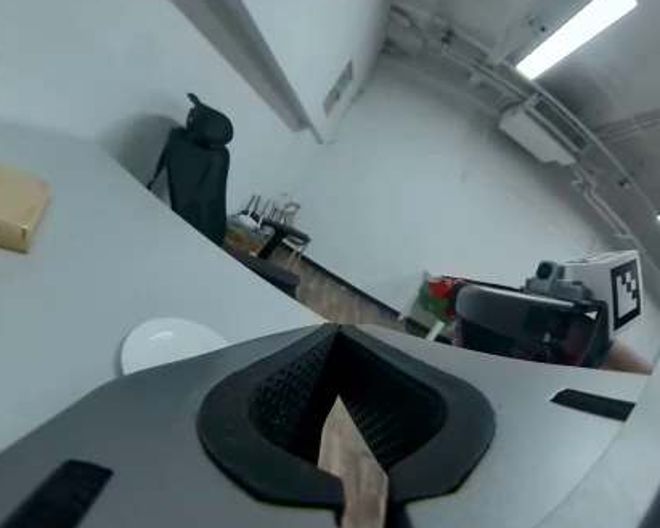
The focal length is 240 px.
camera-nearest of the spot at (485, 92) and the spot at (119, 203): the spot at (119, 203)
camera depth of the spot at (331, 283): 3.14 m
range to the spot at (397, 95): 2.54 m
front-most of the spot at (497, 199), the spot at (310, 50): the spot at (310, 50)
